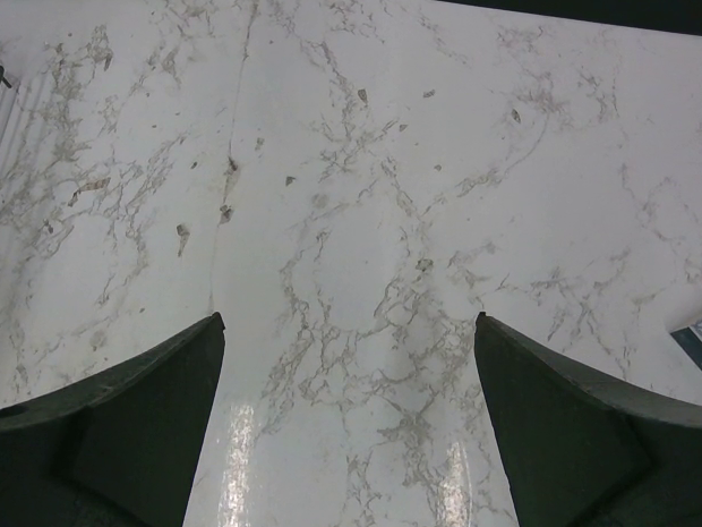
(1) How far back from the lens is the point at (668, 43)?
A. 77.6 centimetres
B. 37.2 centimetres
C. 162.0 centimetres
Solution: B. 37.2 centimetres
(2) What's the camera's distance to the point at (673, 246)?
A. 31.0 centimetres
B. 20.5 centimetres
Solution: A. 31.0 centimetres
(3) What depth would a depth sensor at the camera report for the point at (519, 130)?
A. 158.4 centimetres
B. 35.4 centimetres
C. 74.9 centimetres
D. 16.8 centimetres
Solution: B. 35.4 centimetres
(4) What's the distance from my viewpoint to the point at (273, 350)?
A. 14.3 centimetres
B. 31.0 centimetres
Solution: B. 31.0 centimetres
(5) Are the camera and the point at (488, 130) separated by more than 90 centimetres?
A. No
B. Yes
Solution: A. No
